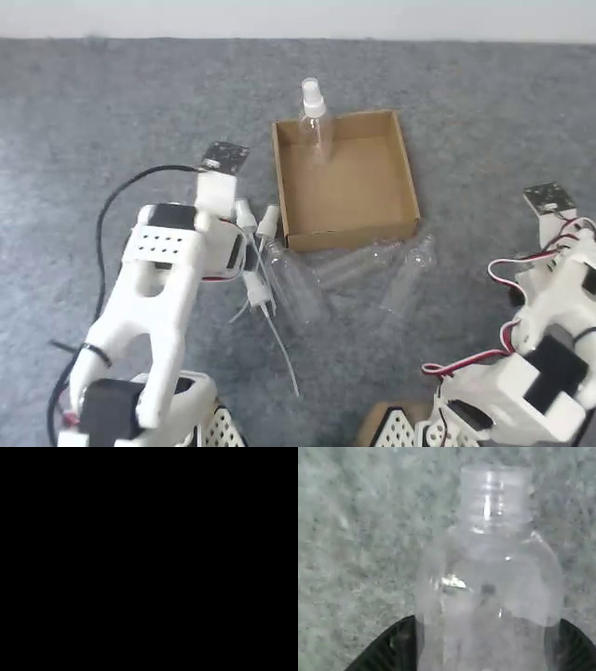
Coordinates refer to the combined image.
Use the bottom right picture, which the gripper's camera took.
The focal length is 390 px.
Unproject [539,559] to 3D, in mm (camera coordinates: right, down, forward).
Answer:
(28, 0, 117)

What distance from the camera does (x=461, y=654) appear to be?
12.5cm

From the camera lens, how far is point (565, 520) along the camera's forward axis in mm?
119

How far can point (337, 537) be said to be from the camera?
0.127 m

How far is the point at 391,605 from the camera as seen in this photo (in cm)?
13.5

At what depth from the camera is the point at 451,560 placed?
0.388 ft

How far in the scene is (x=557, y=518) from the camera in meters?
0.119

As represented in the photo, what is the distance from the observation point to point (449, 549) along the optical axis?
0.118 m

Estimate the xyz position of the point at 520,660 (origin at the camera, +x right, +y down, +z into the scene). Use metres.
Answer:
(0.024, 0.033, 0.123)

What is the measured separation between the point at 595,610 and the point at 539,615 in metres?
0.023

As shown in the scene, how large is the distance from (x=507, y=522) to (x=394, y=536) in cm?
3.7

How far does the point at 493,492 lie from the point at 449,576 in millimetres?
29

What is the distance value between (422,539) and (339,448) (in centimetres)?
3.5

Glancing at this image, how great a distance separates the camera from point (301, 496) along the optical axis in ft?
0.406

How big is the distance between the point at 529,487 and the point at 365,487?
4.9cm

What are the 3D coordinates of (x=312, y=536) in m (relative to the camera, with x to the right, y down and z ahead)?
(-0.042, -0.007, 0.128)

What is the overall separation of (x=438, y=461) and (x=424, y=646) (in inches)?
2.30

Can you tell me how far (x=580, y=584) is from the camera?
0.414 ft
